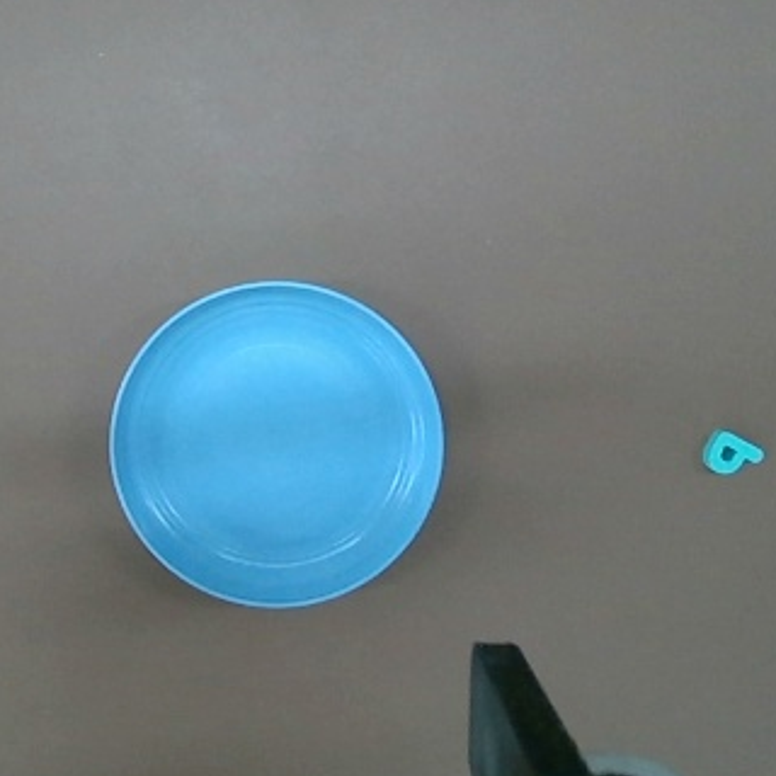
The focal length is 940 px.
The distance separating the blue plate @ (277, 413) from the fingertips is 41.2 cm.
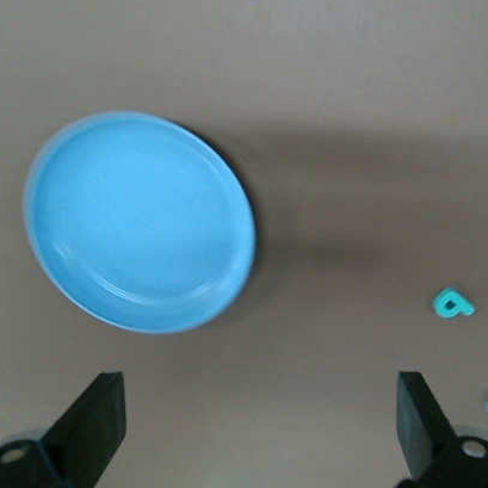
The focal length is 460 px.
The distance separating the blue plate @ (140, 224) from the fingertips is 28.2 cm.
